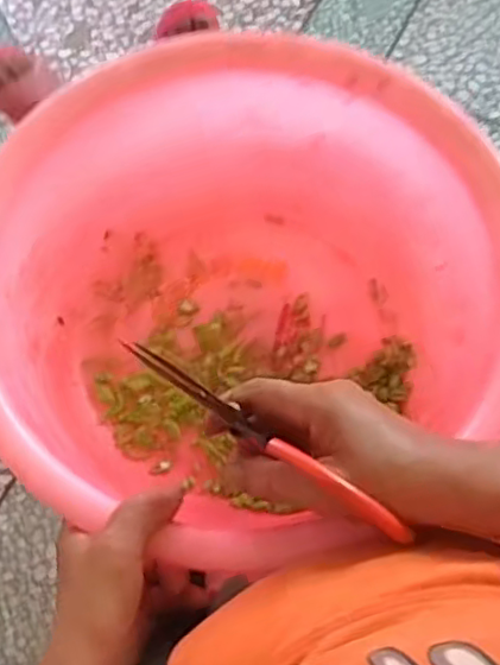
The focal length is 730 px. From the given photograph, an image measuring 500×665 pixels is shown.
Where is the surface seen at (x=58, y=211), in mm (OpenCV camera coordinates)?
(-149, -92, 567)

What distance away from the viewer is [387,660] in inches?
9.86

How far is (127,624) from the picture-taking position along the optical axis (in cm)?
36.4

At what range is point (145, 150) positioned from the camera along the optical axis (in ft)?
1.905

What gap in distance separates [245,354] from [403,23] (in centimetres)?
91.3

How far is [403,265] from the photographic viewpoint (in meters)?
0.576

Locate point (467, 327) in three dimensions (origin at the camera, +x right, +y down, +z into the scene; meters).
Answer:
(0.148, -0.002, 0.512)

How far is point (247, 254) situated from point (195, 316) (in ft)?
0.256

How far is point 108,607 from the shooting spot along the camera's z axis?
1.172 feet

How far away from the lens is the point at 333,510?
359 mm

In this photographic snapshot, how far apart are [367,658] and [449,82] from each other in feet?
3.652

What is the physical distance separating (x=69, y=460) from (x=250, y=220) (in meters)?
0.265

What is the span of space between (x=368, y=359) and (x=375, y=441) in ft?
0.709

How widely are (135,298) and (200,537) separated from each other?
0.249 meters

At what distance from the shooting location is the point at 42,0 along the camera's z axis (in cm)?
128.5

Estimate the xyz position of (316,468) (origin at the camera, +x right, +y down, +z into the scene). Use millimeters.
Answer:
(32, 67, 355)

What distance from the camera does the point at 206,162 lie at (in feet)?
1.946

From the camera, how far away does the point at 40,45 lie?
1231 mm
